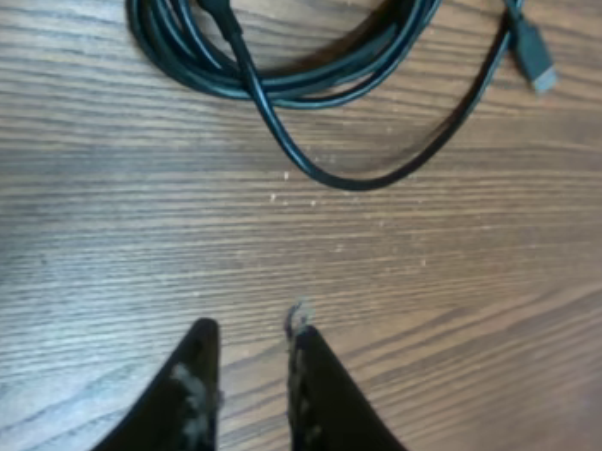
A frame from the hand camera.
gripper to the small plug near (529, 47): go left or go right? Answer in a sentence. For the small plug near (529, 47), it's right.
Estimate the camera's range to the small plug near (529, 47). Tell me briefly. Roughly 26.4 cm.
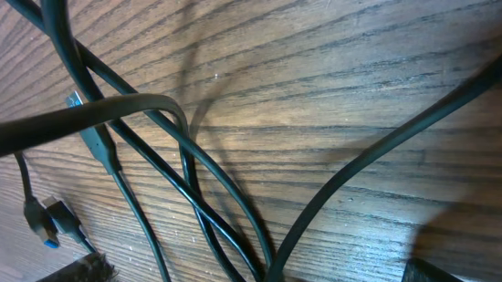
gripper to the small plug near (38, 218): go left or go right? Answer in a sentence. For the small plug near (38, 218), it's left.
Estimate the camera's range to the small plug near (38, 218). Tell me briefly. Roughly 21.7 cm.
